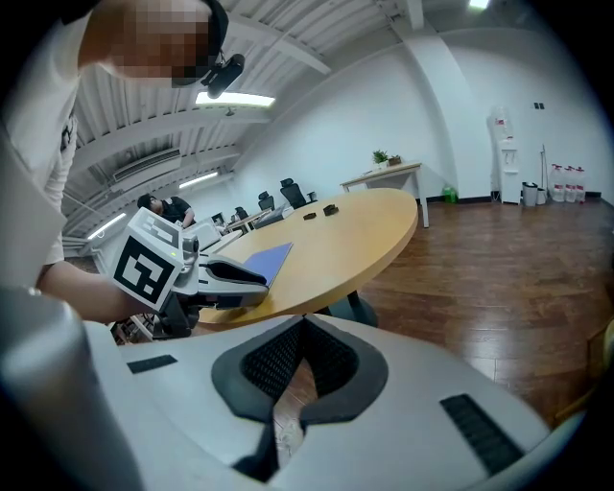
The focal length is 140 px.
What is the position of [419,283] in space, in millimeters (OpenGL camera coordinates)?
(849, -302, -888)

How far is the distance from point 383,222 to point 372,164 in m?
2.510

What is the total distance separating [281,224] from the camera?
0.745 m

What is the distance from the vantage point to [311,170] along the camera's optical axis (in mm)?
2949

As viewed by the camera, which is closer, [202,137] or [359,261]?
[359,261]

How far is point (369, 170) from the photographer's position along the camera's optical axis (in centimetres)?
228.1

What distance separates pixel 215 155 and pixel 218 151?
6.27 inches

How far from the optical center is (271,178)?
12.246ft

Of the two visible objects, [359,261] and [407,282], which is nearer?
[359,261]

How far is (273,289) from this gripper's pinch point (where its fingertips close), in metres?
0.138

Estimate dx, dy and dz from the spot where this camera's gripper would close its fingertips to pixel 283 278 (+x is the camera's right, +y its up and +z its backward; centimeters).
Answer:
(-3.2, -1.2, -14.9)

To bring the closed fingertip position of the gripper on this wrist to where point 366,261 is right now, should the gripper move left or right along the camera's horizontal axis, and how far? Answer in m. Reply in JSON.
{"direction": "right", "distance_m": 0.099}

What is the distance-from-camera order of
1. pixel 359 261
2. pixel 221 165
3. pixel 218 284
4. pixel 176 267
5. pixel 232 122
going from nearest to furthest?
pixel 176 267
pixel 218 284
pixel 359 261
pixel 232 122
pixel 221 165

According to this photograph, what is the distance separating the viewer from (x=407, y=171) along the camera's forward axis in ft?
4.103

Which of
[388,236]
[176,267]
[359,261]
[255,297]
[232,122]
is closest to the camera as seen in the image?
[176,267]

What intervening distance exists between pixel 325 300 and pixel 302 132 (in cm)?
332.9

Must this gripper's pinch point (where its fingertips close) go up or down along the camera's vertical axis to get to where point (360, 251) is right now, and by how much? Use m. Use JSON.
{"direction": "up", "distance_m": 0.038}

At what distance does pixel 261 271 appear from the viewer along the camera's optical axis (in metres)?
0.313

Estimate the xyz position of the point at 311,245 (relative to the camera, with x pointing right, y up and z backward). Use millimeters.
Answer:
(14, -5, -347)

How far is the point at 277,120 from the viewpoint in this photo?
103.43 inches

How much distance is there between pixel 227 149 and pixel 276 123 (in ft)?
5.794

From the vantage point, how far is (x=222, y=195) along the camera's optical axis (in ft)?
15.516

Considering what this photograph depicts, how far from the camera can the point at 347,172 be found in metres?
2.536

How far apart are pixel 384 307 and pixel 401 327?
18.9 centimetres

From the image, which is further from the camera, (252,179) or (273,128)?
(252,179)

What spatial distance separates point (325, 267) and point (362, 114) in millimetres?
2798

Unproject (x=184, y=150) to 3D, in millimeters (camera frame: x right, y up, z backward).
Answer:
(-2805, 2162, -2428)
